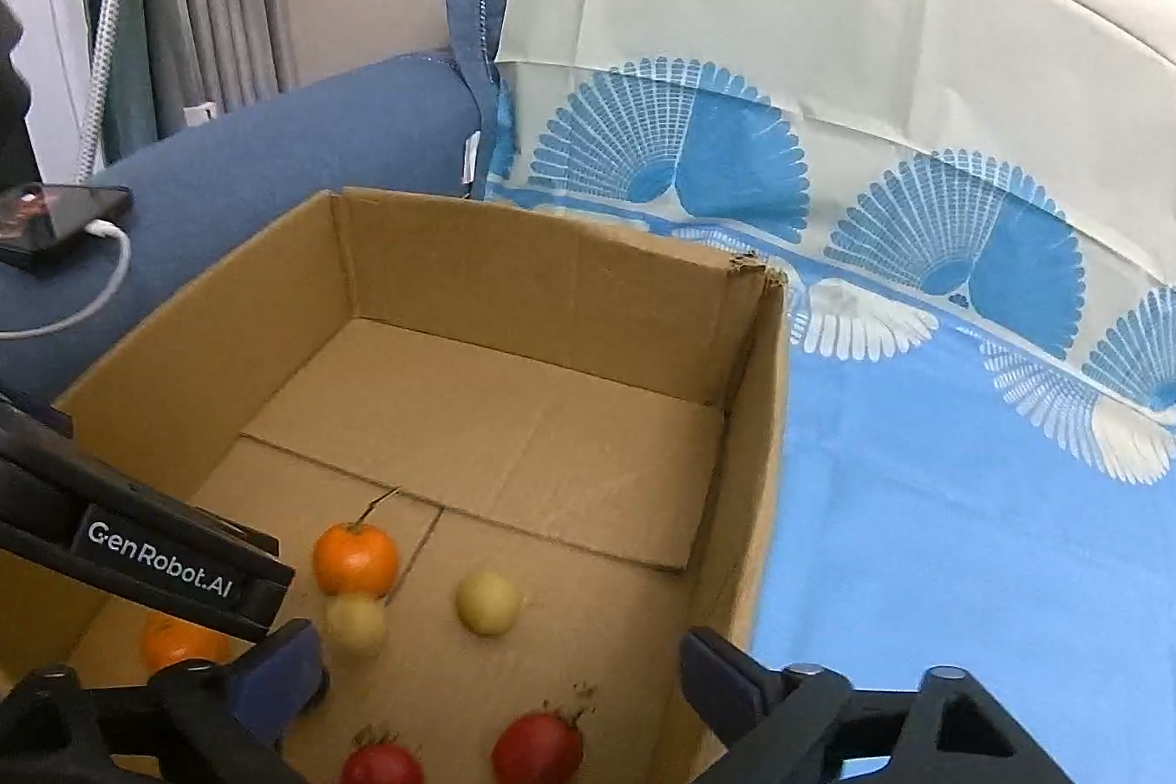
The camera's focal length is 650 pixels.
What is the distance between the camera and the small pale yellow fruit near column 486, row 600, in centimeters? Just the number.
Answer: 27.4
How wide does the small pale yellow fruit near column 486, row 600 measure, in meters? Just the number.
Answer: 0.029
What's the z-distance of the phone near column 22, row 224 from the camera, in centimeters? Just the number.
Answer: 29.4
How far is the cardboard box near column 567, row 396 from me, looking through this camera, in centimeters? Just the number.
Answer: 38.9
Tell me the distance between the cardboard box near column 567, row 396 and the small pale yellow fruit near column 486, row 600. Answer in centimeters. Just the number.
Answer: 16.0
